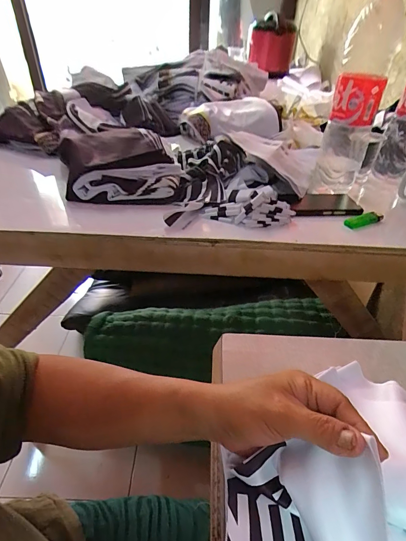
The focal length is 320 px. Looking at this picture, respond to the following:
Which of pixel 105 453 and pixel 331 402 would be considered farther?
pixel 105 453

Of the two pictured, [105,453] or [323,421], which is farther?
[105,453]

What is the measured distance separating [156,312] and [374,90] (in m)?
0.796

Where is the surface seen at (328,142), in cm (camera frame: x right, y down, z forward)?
(25.2, -24.4, 71.2)

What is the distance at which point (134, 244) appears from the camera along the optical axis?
545 mm

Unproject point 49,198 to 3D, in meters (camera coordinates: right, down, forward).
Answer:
(-0.422, -0.181, 0.938)

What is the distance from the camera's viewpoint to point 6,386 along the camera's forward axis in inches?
10.91

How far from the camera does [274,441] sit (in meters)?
0.232

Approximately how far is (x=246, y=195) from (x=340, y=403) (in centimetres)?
45.7

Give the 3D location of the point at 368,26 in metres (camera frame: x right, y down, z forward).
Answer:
(0.266, -0.378, 0.605)

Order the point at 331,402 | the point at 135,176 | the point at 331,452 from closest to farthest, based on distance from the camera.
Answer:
1. the point at 331,452
2. the point at 331,402
3. the point at 135,176

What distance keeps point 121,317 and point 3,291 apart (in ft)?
3.783

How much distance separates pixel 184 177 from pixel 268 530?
601mm

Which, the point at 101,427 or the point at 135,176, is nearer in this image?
the point at 101,427

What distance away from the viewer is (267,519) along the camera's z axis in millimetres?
229

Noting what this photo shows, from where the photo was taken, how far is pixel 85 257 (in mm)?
565

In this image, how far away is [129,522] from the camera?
1.256ft

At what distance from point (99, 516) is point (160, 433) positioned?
0.234 metres

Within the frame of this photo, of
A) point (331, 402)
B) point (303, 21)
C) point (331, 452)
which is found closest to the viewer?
point (331, 452)

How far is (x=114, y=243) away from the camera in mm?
545

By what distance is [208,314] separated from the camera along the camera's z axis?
3.503ft

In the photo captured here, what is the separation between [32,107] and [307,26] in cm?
192.1

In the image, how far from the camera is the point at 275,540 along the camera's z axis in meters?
0.218
